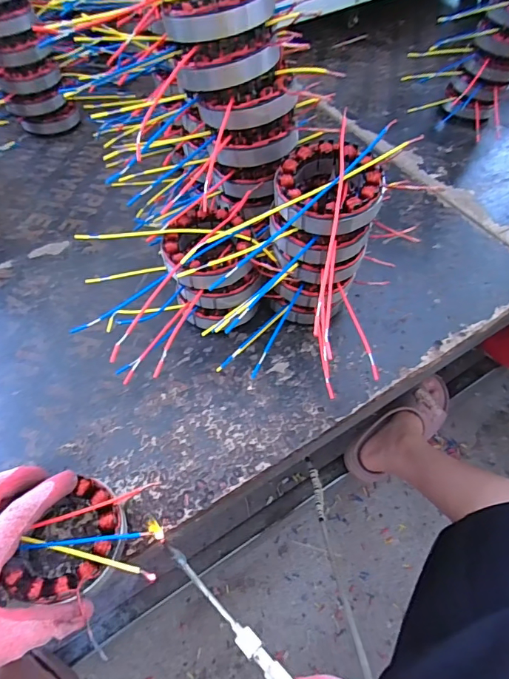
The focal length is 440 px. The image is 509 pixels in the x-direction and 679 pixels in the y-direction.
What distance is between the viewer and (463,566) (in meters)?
0.519

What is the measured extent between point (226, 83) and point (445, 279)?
32.1 centimetres

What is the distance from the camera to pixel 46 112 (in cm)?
62.7

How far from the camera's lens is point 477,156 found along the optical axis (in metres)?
0.656

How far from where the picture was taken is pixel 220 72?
0.342 meters

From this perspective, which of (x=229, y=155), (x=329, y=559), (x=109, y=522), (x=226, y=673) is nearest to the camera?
(x=109, y=522)

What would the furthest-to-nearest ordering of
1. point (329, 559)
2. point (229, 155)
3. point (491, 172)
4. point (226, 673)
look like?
point (329, 559), point (226, 673), point (491, 172), point (229, 155)

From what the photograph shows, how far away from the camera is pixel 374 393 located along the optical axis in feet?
1.376

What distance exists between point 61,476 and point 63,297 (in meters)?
0.224

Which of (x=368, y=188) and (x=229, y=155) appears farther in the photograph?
(x=229, y=155)

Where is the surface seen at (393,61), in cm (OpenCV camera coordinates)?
(26.3, -52.5, 82.3)

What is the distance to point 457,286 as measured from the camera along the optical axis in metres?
0.500

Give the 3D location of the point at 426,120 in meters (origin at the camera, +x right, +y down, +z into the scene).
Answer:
(0.288, -0.365, 0.731)

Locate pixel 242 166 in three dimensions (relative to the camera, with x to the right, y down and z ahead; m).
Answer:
(-0.011, -0.160, 0.402)

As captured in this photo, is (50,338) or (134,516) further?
(50,338)

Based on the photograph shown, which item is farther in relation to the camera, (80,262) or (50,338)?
(80,262)

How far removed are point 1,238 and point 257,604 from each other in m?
0.732

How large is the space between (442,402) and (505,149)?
0.431 m

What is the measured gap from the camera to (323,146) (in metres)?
0.372

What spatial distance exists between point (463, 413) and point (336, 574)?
462mm

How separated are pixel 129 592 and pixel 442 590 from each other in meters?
0.449

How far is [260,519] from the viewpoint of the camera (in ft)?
2.402

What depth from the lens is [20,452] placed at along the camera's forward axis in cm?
37.8
